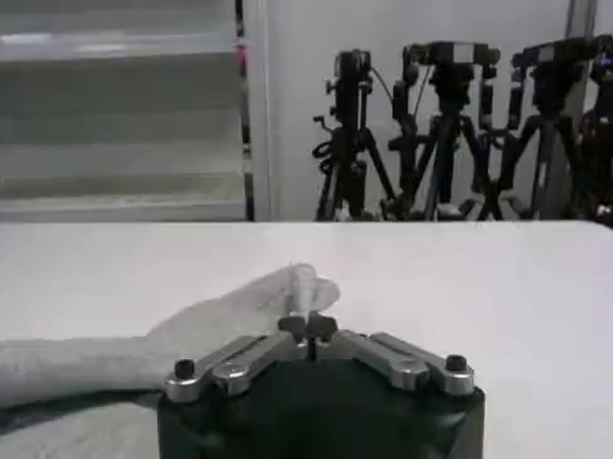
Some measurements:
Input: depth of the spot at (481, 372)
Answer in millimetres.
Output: Around 252 mm.
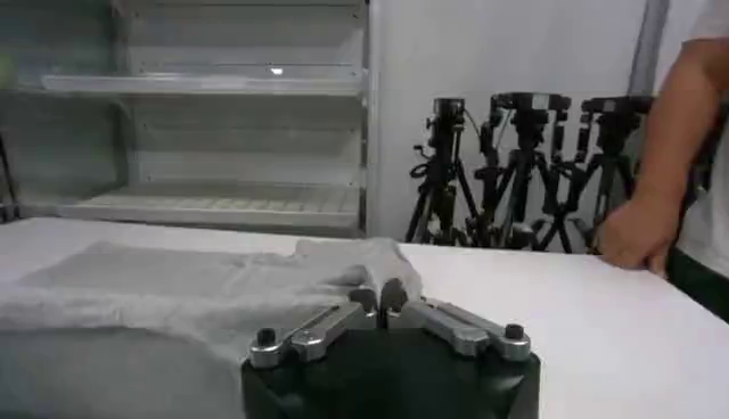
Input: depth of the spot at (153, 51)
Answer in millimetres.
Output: Around 1368 mm.
